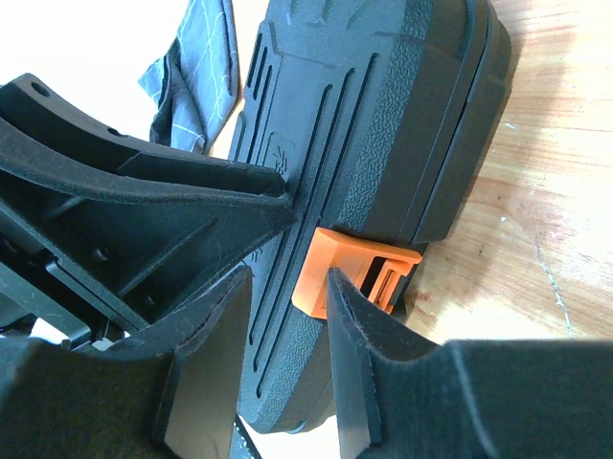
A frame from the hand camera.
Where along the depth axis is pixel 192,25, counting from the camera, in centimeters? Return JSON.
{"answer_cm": 52.6}
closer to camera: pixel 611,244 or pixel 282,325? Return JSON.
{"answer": "pixel 611,244"}
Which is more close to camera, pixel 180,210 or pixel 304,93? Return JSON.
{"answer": "pixel 180,210"}
